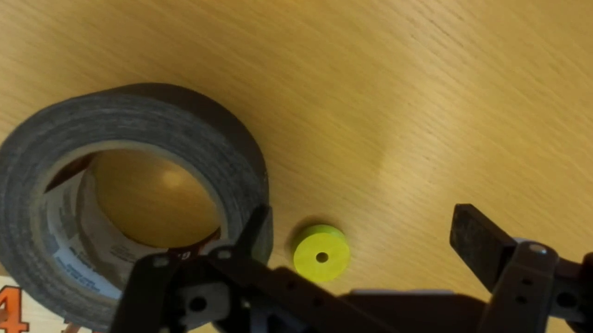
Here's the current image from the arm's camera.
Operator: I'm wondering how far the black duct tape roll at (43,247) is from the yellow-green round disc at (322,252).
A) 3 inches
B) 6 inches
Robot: B
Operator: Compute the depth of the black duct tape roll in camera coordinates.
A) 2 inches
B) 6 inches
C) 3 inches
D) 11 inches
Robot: B
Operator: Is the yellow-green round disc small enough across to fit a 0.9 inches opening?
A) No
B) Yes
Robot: A
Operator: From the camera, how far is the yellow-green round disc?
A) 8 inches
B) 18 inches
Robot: A
